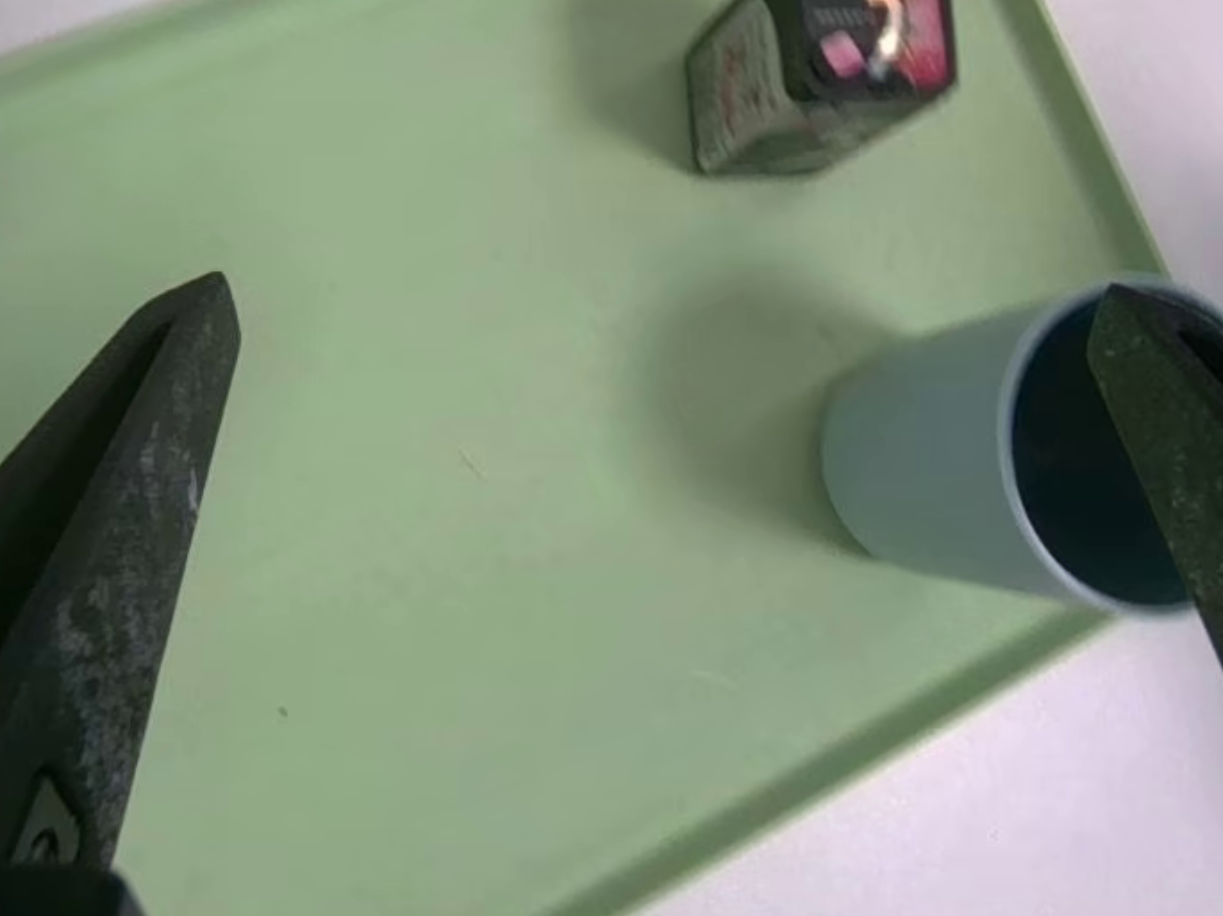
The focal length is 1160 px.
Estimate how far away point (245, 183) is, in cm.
31.1
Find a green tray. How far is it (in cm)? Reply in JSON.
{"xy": [545, 649], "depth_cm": 31.4}
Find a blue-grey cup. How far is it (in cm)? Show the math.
Pixel: (973, 461)
Edge pixels: (949, 329), (1020, 591)
Apparent size = sqrt((1020 - 949)**2 + (591 - 329)**2) = 271 px
Actual size ~ 6.2 cm
Depth = focal length * actual size / apparent size = 1160 * 6.2 / 271 = 26.5 cm
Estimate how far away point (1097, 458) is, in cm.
29.2
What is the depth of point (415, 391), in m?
0.314
